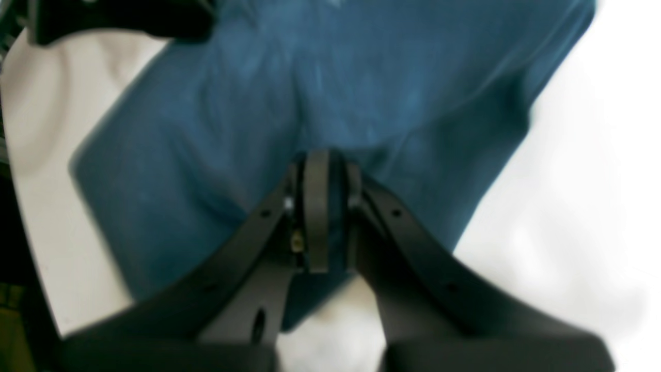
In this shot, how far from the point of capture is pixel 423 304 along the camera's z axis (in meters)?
0.059

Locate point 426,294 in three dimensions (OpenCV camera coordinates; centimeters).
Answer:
(2.0, 2.2, 5.8)

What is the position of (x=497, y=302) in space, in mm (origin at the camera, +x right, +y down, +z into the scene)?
(32, 22, 54)

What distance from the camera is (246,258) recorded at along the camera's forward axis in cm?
6.7

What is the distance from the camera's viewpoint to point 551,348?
3.9cm

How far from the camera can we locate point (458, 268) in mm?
63

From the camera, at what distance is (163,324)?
0.049 m

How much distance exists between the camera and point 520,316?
5.1 centimetres

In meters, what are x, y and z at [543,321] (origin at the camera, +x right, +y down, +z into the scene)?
(0.037, 0.024, 0.050)

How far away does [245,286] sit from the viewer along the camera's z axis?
0.061m

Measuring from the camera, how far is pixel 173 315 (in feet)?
0.168

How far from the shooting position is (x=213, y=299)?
0.181ft
